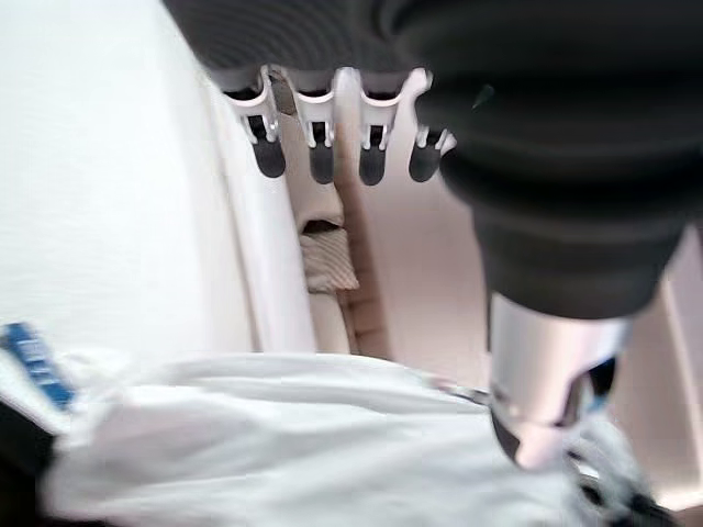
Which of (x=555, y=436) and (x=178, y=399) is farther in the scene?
(x=178, y=399)

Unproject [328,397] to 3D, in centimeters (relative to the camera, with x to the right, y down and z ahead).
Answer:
(-1.7, 6.4, 19.2)

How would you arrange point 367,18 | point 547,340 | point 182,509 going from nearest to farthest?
1. point 367,18
2. point 547,340
3. point 182,509

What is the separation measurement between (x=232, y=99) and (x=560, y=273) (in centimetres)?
12.3

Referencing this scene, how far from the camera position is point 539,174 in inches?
2.37

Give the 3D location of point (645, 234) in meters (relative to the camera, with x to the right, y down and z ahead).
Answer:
(0.050, -0.009, 0.061)

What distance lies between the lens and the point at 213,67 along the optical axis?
0.082 metres

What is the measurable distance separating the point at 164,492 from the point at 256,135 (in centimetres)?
16.1

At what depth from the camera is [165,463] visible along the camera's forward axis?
0.155m

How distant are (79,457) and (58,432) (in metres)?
0.039

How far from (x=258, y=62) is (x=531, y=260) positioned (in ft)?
0.248

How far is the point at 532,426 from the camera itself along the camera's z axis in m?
0.100

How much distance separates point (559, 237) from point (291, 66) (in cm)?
6.8

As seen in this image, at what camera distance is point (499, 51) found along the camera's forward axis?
0.167 feet

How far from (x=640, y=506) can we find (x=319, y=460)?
0.657 ft

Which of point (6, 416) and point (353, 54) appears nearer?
point (353, 54)

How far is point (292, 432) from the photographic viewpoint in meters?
0.168

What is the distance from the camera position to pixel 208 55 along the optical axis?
3.06 inches

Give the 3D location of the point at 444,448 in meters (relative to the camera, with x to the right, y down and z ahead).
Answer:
(0.044, 0.085, 0.177)

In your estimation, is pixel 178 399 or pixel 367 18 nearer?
pixel 367 18

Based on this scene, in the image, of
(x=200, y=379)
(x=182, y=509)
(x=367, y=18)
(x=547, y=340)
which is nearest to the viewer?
(x=367, y=18)

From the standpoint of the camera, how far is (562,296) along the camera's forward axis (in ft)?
0.245

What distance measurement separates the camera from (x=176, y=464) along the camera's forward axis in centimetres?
15.5
